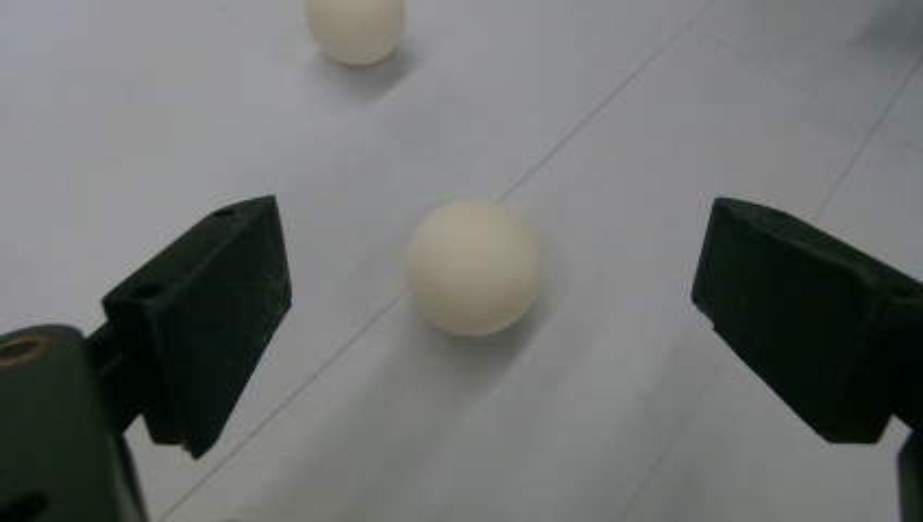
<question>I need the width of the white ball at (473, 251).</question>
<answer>0.037 m</answer>
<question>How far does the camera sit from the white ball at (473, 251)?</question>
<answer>0.124 m</answer>
